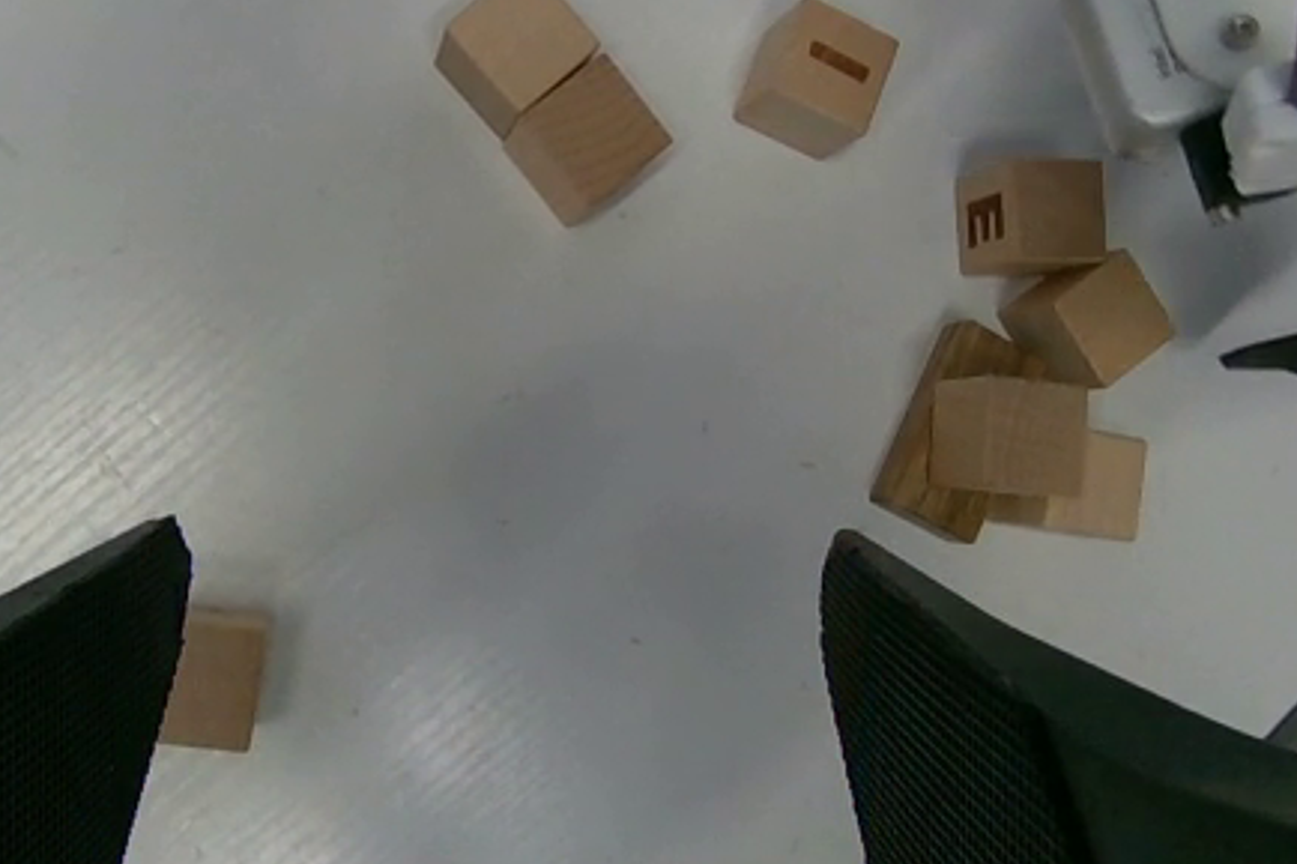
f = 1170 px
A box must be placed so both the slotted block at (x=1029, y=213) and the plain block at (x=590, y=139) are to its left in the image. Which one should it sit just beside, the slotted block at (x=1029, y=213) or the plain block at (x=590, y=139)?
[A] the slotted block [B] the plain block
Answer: [A] the slotted block
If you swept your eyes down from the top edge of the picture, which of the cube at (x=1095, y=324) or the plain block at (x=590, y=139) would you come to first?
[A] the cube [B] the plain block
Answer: [B] the plain block
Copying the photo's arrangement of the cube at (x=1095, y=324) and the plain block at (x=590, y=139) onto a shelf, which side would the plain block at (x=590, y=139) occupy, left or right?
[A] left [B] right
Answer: [A] left
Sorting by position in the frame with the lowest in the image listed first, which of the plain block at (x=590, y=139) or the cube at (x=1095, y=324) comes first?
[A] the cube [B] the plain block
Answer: [A] the cube
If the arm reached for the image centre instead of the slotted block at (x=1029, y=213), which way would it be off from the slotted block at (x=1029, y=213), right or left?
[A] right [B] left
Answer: [B] left
